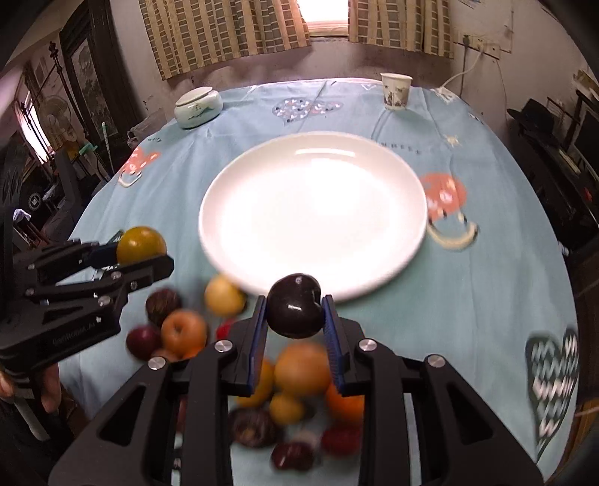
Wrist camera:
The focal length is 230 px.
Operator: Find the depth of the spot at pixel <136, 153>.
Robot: Approx. 45.4 centimetres.
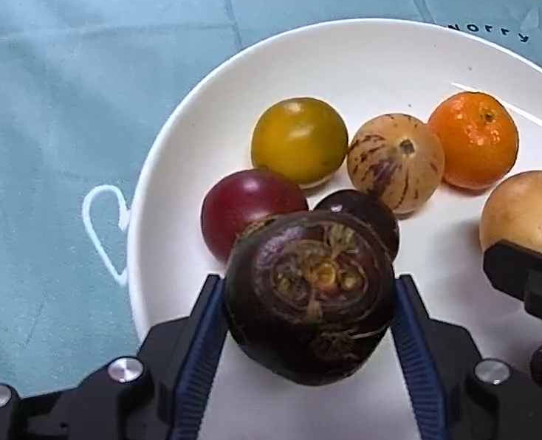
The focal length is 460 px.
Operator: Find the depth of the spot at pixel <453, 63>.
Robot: Approx. 23.2 centimetres.
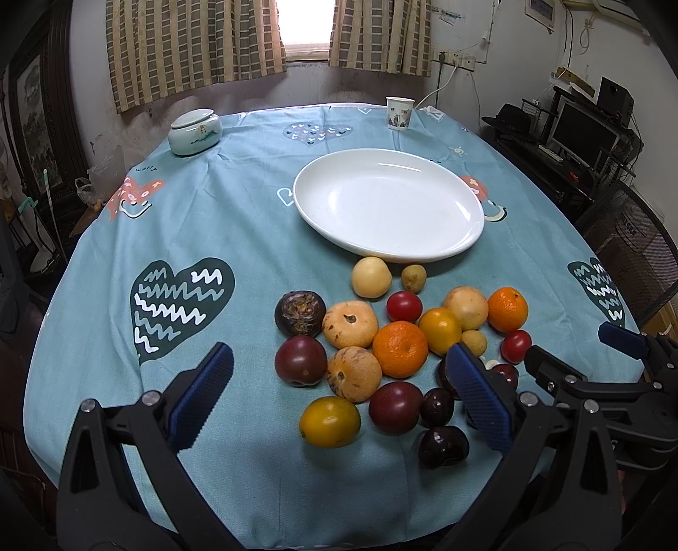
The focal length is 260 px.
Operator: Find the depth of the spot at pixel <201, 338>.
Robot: Approx. 21.3 centimetres.
